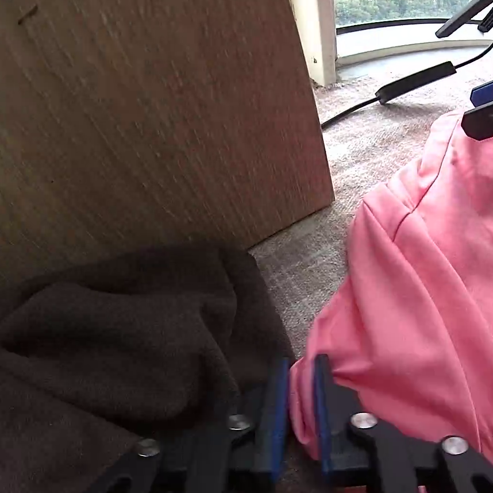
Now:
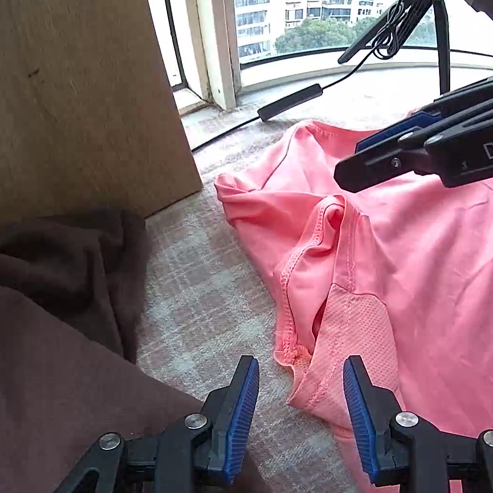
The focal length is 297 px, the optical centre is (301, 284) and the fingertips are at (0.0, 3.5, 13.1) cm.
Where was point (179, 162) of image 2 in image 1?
[307, 166]
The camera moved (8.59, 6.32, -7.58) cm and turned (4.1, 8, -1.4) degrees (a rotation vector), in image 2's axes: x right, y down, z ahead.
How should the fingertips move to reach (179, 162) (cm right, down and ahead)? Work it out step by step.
Match in image 1: (307, 166)
Lens distortion: too large to triangulate
Depth ≈ 21.8 cm
Right of the camera ≈ -10.2 cm
Down from the camera ≈ -10.2 cm
Offset = (right, down, depth) - fingertips = (-10.2, -10.2, 21.8) - (0.0, 3.5, 13.1) = (-10.2, -13.7, 8.7) cm
Between the fingers? no
